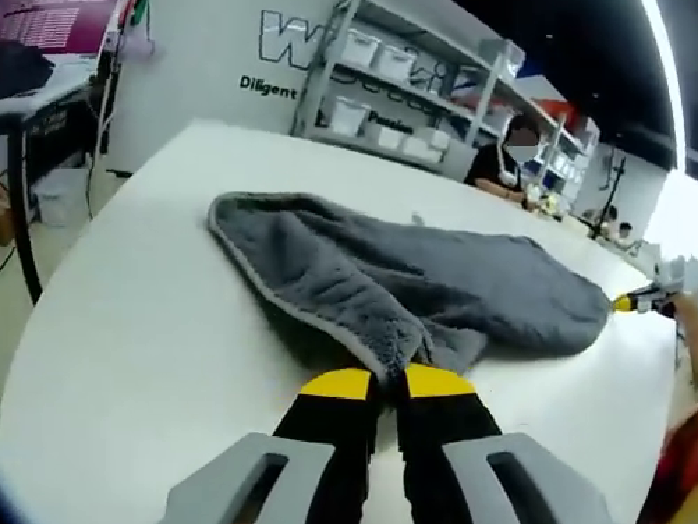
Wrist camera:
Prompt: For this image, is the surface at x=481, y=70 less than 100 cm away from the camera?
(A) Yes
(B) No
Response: B

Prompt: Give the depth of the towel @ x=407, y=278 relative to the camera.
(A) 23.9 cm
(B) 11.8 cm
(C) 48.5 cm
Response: A

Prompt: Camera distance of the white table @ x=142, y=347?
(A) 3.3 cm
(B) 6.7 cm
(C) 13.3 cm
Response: C

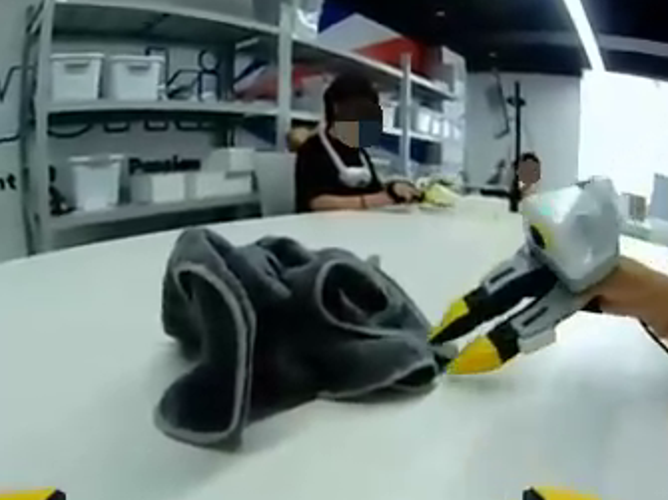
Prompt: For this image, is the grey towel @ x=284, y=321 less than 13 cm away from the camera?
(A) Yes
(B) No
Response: B

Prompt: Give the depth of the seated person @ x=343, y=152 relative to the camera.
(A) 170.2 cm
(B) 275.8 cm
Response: A

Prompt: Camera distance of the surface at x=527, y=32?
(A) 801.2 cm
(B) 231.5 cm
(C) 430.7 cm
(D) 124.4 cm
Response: C

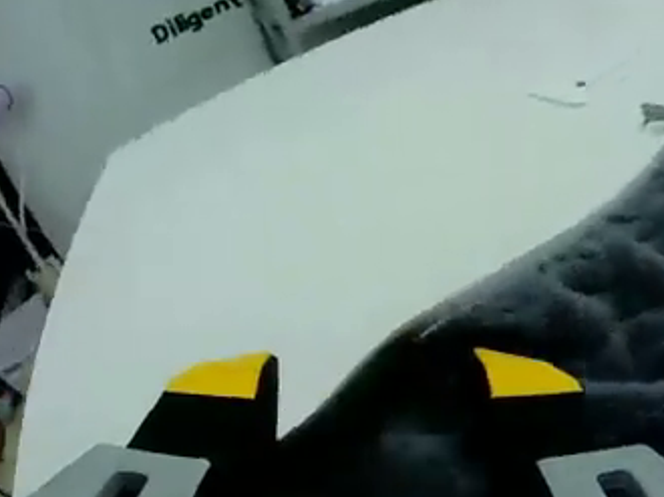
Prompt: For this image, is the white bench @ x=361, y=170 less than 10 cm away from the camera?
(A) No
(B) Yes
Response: A

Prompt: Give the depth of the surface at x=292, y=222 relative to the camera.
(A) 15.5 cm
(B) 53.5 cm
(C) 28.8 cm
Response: C

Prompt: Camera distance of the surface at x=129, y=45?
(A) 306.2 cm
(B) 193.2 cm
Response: B

